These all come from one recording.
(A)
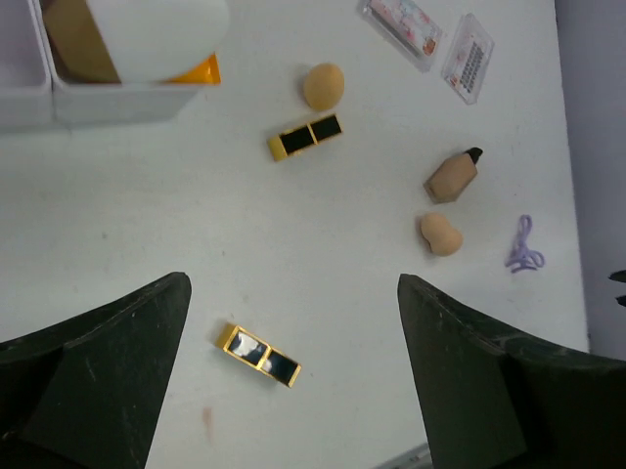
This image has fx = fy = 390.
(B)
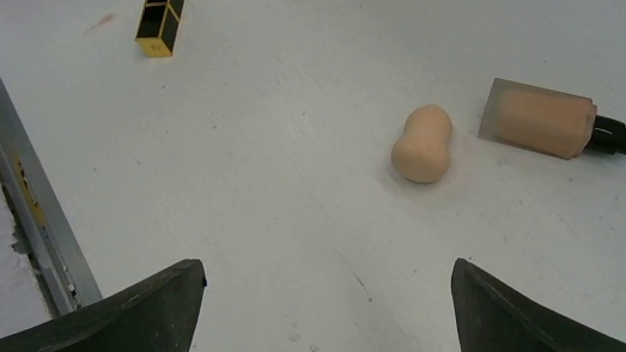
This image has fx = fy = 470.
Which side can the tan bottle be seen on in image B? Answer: right
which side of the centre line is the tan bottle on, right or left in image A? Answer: right
